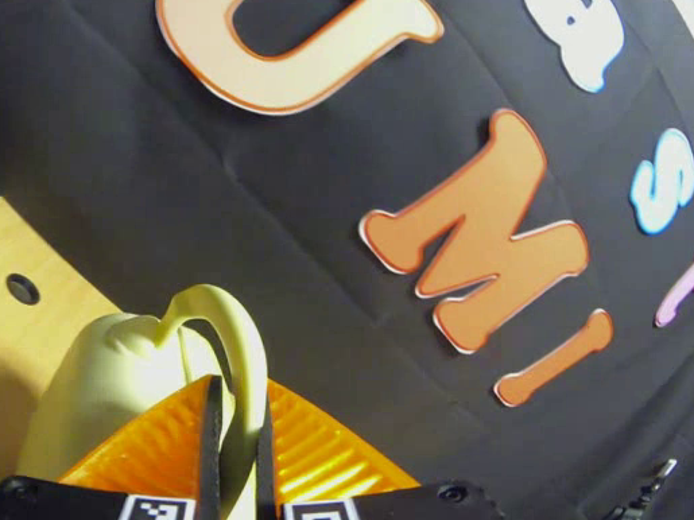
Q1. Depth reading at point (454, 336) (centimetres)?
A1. 79 centimetres

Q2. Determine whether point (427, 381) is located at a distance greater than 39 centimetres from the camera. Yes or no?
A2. Yes

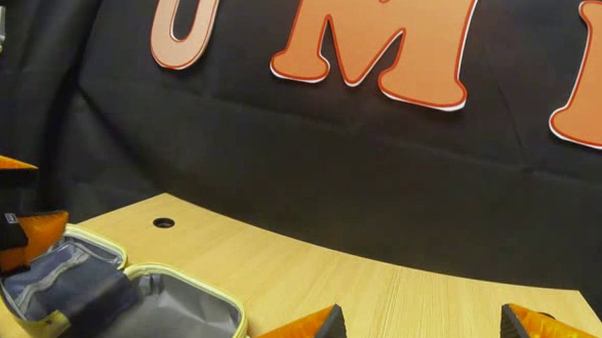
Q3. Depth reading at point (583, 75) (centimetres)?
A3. 37 centimetres

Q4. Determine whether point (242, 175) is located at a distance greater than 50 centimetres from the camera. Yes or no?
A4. Yes

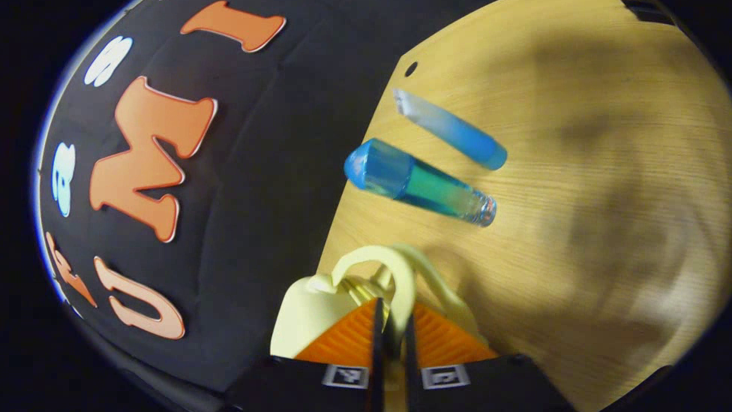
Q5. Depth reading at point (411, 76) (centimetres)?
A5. 52 centimetres

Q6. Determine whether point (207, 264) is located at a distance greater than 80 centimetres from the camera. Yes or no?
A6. No

